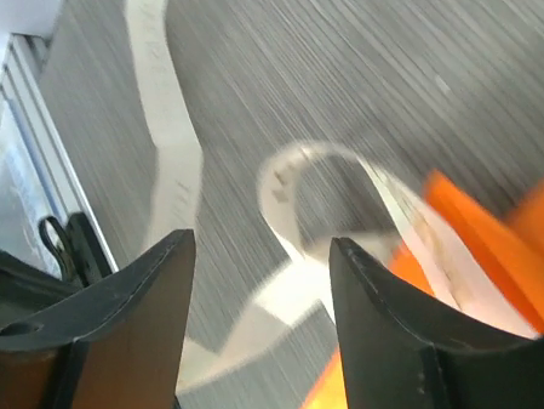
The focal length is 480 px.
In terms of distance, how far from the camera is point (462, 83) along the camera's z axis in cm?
17.1

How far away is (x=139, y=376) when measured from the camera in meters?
0.090

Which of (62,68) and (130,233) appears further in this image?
(62,68)

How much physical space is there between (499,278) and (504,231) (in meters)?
0.014

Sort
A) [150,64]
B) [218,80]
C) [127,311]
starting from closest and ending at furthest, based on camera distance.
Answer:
[127,311] < [218,80] < [150,64]

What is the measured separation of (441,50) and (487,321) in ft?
0.320

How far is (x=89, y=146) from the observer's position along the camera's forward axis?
394 mm

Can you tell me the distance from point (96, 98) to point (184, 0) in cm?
13.5

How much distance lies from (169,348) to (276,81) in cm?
15.6

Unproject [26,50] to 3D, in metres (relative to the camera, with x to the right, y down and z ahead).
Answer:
(-0.252, -0.158, 0.474)

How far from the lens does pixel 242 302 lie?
0.924 ft

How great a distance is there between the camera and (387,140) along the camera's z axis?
19.7cm

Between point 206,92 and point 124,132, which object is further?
point 124,132

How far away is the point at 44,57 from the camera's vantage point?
482 millimetres

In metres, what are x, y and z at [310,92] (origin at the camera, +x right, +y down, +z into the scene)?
(0.018, -0.052, 0.221)

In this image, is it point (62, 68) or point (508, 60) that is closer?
point (508, 60)

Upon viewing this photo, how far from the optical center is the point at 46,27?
486mm

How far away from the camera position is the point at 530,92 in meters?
0.156

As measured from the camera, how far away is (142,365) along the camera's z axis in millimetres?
90

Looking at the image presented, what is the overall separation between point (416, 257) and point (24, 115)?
45.2 centimetres

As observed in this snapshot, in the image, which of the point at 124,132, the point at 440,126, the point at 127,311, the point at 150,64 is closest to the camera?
the point at 127,311

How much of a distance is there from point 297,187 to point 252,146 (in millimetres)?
38

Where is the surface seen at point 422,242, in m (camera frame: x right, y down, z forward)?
(0.050, 0.012, 0.158)
